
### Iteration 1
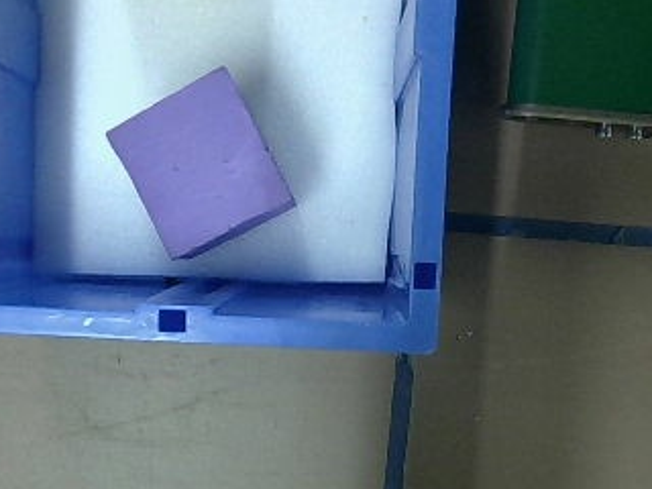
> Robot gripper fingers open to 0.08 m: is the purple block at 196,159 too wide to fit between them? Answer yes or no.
no
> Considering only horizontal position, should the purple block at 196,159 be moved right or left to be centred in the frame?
right

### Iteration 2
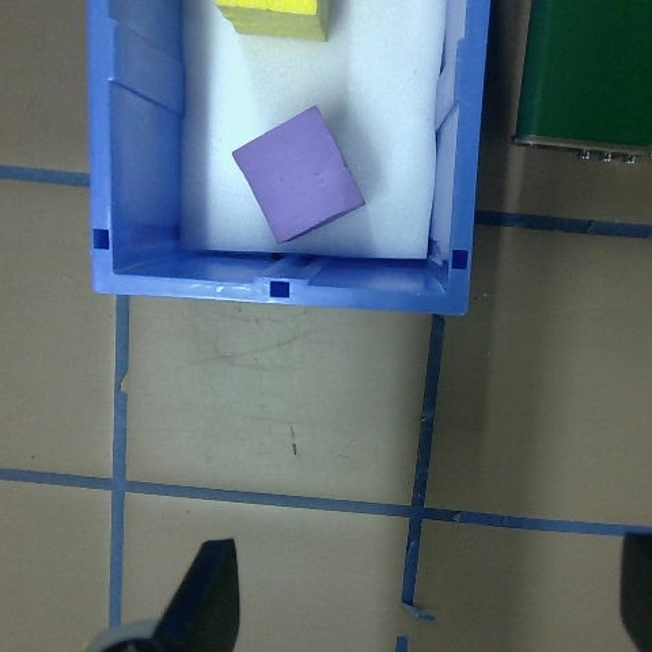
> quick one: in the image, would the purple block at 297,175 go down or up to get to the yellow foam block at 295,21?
up
